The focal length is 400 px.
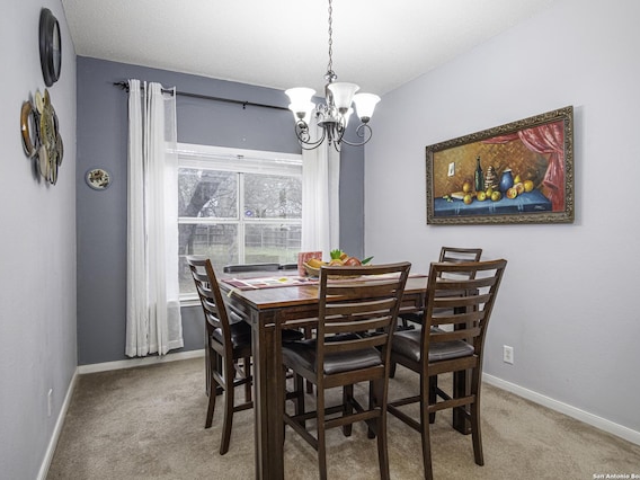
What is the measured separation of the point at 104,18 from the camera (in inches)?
109

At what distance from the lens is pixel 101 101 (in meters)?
3.37

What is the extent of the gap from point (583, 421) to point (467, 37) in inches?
106

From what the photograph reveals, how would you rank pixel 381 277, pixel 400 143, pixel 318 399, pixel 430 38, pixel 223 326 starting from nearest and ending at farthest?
pixel 318 399
pixel 223 326
pixel 381 277
pixel 430 38
pixel 400 143

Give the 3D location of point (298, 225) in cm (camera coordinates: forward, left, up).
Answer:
(423, 23, 15)

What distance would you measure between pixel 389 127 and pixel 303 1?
1.79m

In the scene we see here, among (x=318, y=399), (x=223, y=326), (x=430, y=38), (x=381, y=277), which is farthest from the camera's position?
(x=430, y=38)

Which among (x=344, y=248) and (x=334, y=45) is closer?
(x=334, y=45)

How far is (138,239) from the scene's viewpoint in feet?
11.1

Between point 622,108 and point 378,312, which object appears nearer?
point 378,312

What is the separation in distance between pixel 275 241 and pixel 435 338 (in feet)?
8.51

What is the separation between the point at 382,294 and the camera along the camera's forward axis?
1677 millimetres

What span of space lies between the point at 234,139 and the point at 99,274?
167 cm

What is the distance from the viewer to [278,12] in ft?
8.79

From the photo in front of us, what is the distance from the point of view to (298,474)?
6.15 feet

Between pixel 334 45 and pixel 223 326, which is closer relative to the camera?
pixel 223 326

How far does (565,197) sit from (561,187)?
0.07m

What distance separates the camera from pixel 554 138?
8.24 ft

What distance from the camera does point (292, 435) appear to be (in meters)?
2.22

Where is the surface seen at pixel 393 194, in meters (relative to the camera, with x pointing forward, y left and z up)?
(4.05, -0.75, 0.46)

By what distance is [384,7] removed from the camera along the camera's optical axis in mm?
2597

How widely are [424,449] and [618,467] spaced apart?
99 centimetres

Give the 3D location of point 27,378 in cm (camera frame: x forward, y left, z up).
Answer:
(166, 119, -56)
